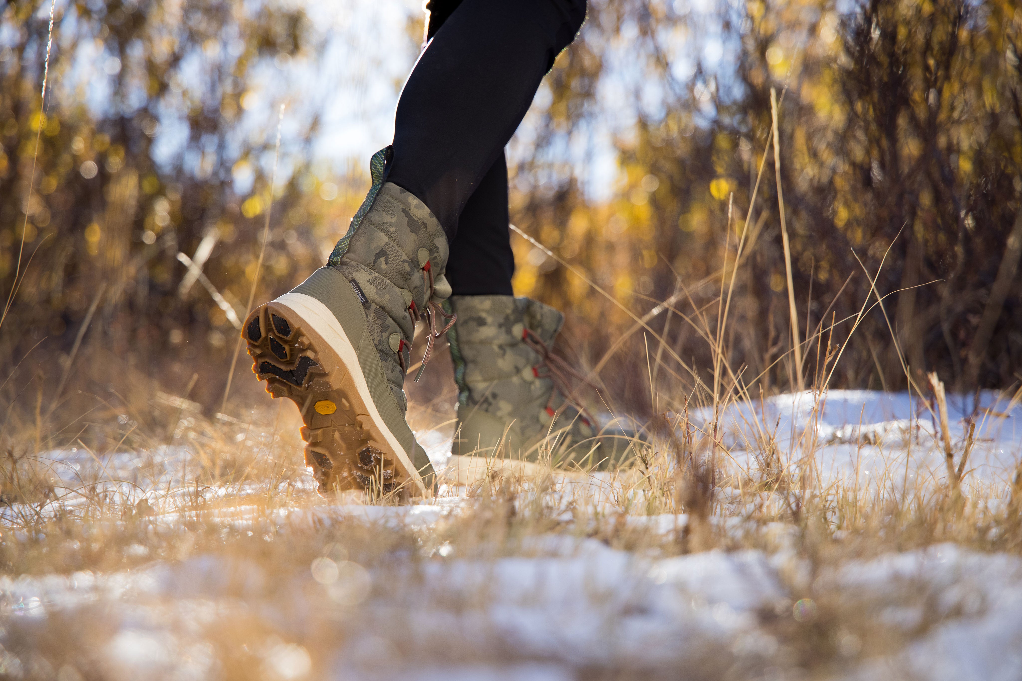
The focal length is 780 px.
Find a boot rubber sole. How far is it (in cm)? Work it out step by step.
Position in the image: (328, 396)
Opposite edges: (269, 302), (387, 492)
Size in pixels = √((387 − 269)² + (492 − 302)²) = 224 px
True size ≈ 23.1 cm
Distance = focal length × true size ÷ size in pixels = 780 × 23.1 ÷ 224 = 80.4 cm
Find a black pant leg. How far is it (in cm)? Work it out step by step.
Position in the image: (483, 239)
Opposite edges: (475, 294), (502, 152)
Size in pixels = √((502 − 475)² + (294 − 152)²) = 145 px
True size ≈ 19.5 cm
Distance = focal length × true size ÷ size in pixels = 780 × 19.5 ÷ 145 = 104.9 cm
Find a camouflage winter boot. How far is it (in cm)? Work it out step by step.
Position in the image: (360, 343)
Opposite edges: (335, 487), (387, 150)
Size in pixels = √((387 − 335)² + (487 − 150)²) = 341 px
True size ≈ 36.1 cm
Distance = focal length × true size ÷ size in pixels = 780 × 36.1 ÷ 341 = 82.6 cm
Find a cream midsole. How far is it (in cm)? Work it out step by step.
Position in the image: (524, 469)
Opposite edges: (437, 469), (641, 479)
Size in pixels = √((641 − 437)² + (479 − 469)²) = 204 px
True size ≈ 24.7 cm
Distance = focal length × true size ÷ size in pixels = 780 × 24.7 ÷ 204 = 94.4 cm
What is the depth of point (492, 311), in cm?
105.4
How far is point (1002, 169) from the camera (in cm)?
132.0
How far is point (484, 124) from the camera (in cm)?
85.3
